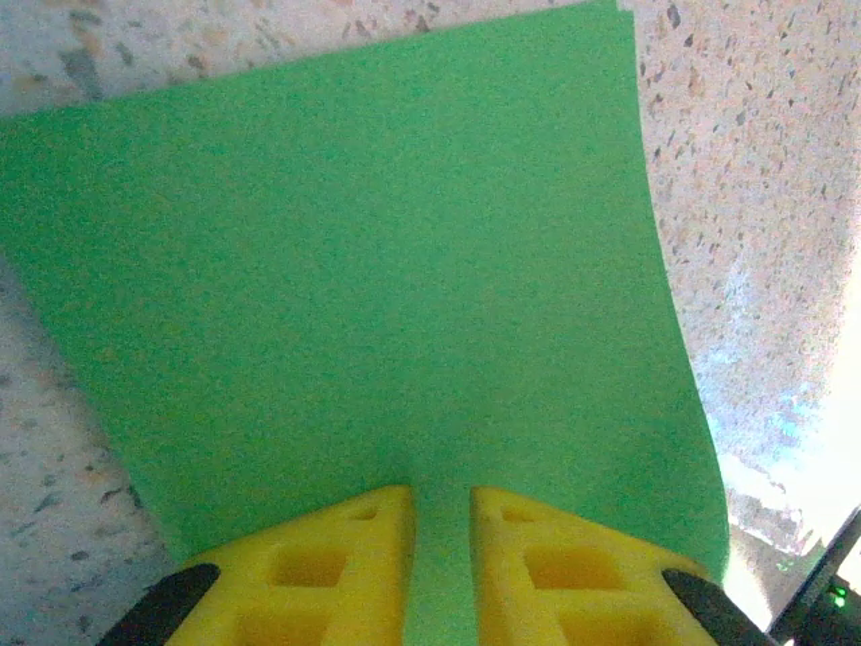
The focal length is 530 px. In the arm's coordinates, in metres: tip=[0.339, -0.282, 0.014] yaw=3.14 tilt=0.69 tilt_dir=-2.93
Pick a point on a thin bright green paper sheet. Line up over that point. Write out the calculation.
Thin bright green paper sheet: at (327, 279)
Where the gripper would land: (432, 510)
Offset right in the picture: about -0.017 m
Offset up in the picture: about 0.045 m
Picture right, in the arm's axes = (cos(yaw), sin(yaw)) = (cos(3.14), sin(3.14)) = (-1.000, 0.002)
Picture up, in the arm's axes = (-sin(yaw), cos(yaw)) = (-0.002, -1.000)
Move = offset right * picture right + offset up * picture up = -0.017 * (-1.000, 0.002) + 0.045 * (-0.002, -1.000) = (0.017, -0.045) m
Goal = tip + move = (0.339, -0.282) + (0.017, -0.045) = (0.356, -0.327) m
Length of the move = sqrt(0.017^2 + (-0.045)^2) = 0.048 m
Already lined up (within 0.02 m)? 0.048 >= 0.02, so no
